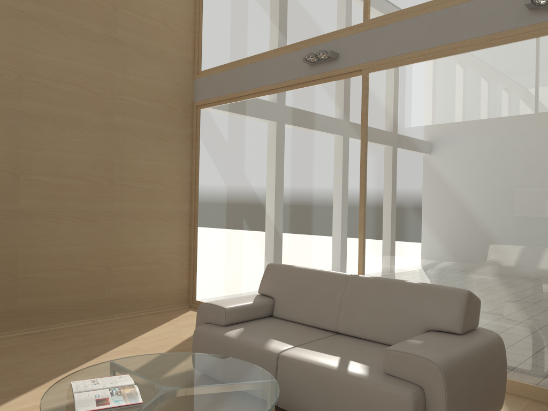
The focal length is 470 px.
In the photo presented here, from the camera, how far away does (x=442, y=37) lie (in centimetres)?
392

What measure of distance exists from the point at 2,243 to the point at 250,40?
11.3ft

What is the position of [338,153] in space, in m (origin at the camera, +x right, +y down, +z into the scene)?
(0.63, -0.51, 4.66)

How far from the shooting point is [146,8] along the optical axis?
5.75 m

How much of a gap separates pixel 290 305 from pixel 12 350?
2577 millimetres

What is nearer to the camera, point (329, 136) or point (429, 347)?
point (429, 347)

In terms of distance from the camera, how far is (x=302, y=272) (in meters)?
3.86

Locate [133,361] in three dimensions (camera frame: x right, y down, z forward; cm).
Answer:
(-86, 95, 290)

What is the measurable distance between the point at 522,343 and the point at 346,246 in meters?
1.69

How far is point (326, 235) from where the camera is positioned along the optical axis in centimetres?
474

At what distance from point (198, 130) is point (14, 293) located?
2869mm

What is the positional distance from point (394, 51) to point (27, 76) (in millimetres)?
3607

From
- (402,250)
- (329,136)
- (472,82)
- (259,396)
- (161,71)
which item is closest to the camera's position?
(259,396)

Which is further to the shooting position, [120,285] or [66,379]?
[120,285]

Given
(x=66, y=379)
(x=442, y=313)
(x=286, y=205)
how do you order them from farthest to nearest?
(x=286, y=205) > (x=442, y=313) > (x=66, y=379)

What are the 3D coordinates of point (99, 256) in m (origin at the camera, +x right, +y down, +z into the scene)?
(-1.97, 0.58, 5.37)

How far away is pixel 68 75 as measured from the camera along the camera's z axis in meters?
5.09

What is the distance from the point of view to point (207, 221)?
6.07m

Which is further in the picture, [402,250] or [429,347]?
[402,250]

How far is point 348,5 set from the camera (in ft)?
15.1

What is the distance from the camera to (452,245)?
3824 mm

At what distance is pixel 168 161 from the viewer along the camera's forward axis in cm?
600

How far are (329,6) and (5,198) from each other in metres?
3.73
